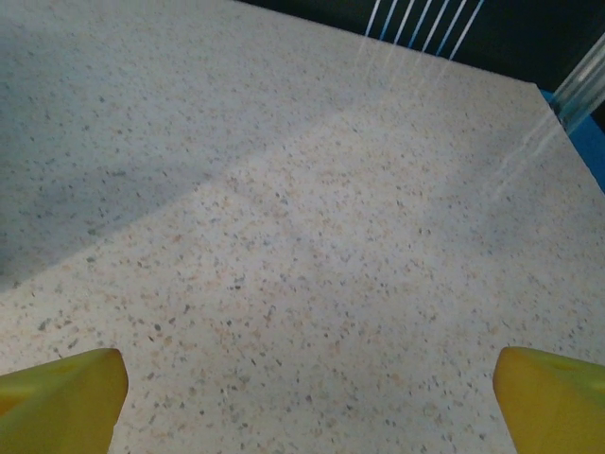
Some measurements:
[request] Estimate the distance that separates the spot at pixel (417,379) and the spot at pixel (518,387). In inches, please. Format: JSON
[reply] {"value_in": 4.3}
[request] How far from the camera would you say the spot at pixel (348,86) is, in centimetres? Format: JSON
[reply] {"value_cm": 34.6}
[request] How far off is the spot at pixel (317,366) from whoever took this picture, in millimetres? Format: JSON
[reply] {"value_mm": 179}
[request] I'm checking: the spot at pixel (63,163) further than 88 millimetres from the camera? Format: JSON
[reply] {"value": true}
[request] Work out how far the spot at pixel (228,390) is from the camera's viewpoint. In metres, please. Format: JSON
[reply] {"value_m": 0.163}
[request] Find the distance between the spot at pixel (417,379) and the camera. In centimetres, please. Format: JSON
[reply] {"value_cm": 18.6}
